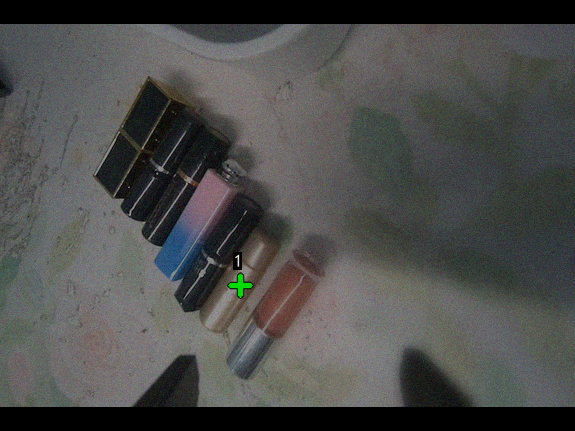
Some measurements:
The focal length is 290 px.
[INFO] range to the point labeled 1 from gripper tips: 0.081 meters.
